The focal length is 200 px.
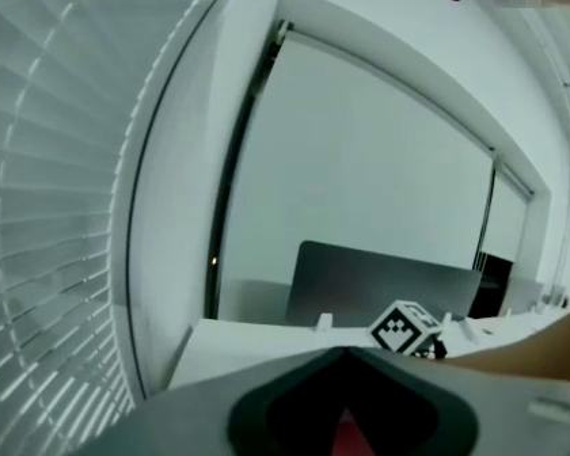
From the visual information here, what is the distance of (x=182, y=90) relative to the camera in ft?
0.897

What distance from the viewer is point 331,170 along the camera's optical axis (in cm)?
69.5

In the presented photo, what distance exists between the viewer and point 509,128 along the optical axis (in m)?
0.644

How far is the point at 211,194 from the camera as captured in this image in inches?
25.13

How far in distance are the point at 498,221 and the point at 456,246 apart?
594mm

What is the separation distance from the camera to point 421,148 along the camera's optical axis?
2.416 ft

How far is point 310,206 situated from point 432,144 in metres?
0.646

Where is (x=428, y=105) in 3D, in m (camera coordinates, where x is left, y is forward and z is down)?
(-0.621, 0.726, -0.594)

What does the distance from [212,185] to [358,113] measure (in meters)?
0.576

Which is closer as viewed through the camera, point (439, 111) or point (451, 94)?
point (451, 94)

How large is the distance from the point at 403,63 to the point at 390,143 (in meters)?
0.358

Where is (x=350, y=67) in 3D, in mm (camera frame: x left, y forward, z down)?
(-221, 671, -639)

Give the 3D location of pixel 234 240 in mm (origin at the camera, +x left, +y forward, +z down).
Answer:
(166, 676, 40)

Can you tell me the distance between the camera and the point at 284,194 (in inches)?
26.89

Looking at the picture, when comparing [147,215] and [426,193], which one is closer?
[147,215]

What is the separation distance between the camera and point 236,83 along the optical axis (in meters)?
0.543

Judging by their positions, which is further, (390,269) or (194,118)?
(390,269)

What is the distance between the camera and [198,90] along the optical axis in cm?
32.8

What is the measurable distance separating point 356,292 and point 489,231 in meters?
1.177

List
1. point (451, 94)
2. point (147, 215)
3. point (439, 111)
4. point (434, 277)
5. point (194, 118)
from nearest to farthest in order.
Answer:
1. point (147, 215)
2. point (194, 118)
3. point (434, 277)
4. point (451, 94)
5. point (439, 111)

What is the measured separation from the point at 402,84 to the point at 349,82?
26.7cm

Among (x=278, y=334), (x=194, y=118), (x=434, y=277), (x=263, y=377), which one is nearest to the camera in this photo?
(x=263, y=377)

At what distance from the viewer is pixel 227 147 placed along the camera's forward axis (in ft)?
2.324
